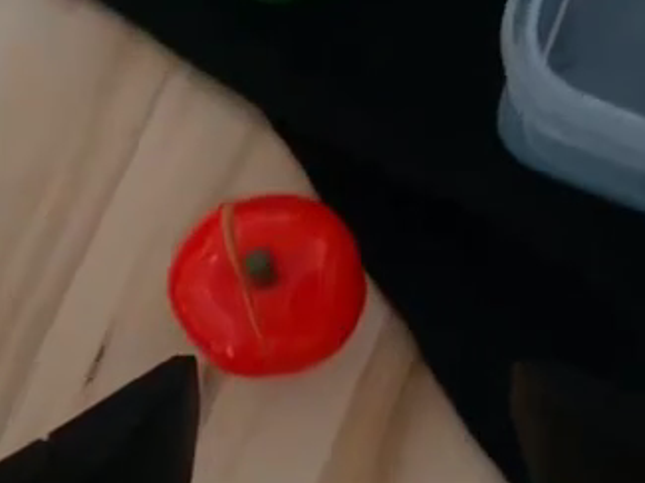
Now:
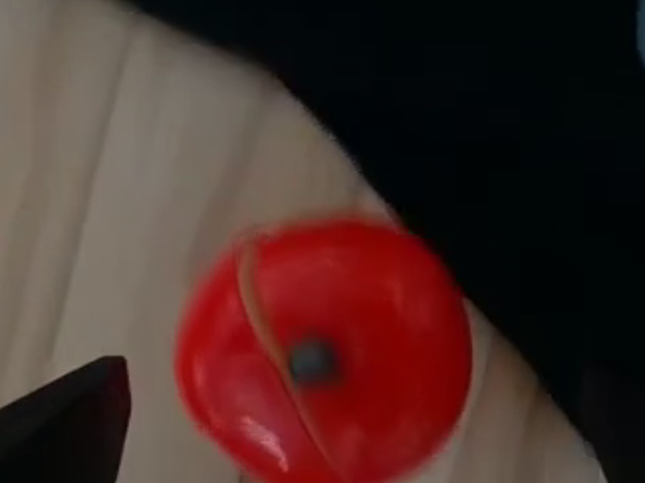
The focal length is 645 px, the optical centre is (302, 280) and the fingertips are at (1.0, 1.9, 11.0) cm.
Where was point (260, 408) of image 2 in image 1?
[221, 306]
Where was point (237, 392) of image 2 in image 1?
[207, 294]
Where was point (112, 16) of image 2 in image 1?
[159, 60]
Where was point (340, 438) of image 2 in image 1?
[270, 329]
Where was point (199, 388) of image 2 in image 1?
[185, 291]
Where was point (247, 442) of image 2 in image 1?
[207, 330]
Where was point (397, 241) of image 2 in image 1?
[327, 215]
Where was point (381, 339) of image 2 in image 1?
[307, 268]
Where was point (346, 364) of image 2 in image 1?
[282, 280]
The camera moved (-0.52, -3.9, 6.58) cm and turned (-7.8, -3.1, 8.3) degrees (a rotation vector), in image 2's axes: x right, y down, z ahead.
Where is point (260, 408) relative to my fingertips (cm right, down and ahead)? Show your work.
Match in image 1: (221, 306)
Lens distortion: small
With the camera's turn undone = (221, 306) rotated by (7.8, 3.1, -8.3) degrees = (254, 227)
Shift in y = 227 − 408 = -181 px
Pixels from centre = 227 − 280 = -53 px
Depth = (focal length × move down − pixels from centre × move ahead) / shift = (645 × (-3.9) − (-53) × 6.58) / (-181) = (-2515.5 − (-348.74)) / (-181) = -2166.76 / (-181) = 12.0 cm
Right of the camera = (x − centre x) × depth / focal length = (260 − 302) × 12.0 / 645 = -0.8 cm
Down from the camera = (y − centre y) × depth / focal length = (408 − 280) × 12.0 / 645 = 2.4 cm
From the fingertips = (right, down, depth) − fingertips = (-0.8, 2.4, 12.0) − (1.0, 1.9, 11.0) = (-1.8, 0.5, 1.0) cm
Between the fingers? maybe
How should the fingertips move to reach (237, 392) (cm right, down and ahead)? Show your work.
Match in image 1: (207, 294)
Lens distortion: small
With the camera's turn undone = (207, 294) rotated by (7.8, 3.1, -8.3) degrees = (239, 217)
Shift in y = 217 − 392 = -175 px
Pixels from centre = 217 − 280 = -63 px
Depth = (focal length × move down − pixels from centre × move ahead) / shift = (645 × (-3.9) − (-63) × 6.58) / (-175) = (-2515.5 − (-414.54)) / (-175) = -2100.96 / (-175) = 12.0 cm
Right of the camera = (x − centre x) × depth / focal length = (237 − 302) × 12.0 / 645 = -1.2 cm
Down from the camera = (y − centre y) × depth / focal length = (392 − 280) × 12.0 / 645 = 2.1 cm
From the fingertips = (right, down, depth) − fingertips = (-1.2, 2.1, 12.0) − (1.0, 1.9, 11.0) = (-2.2, 0.2, 1.0) cm
Between the fingers? maybe
